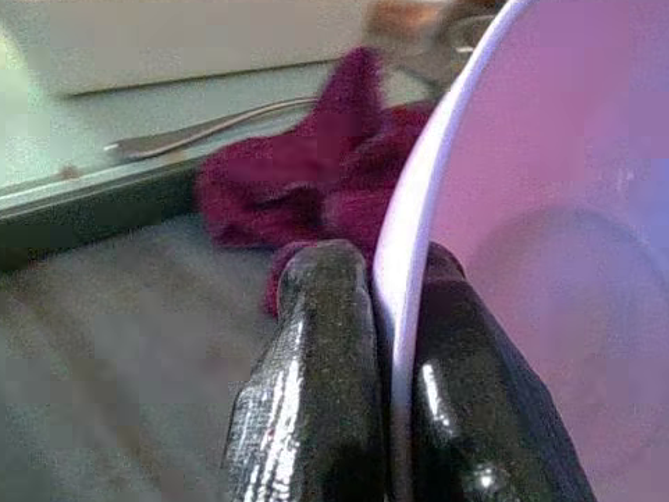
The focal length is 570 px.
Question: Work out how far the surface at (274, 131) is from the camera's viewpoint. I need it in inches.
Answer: 11.0 in

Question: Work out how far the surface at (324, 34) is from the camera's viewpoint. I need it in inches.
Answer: 13.1 in

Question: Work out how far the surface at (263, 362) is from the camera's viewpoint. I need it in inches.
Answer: 2.7 in

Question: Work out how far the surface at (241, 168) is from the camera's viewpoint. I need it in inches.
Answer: 9.5 in

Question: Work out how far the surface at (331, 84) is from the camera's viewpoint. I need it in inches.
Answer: 10.2 in

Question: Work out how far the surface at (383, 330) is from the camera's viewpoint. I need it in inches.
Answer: 2.7 in

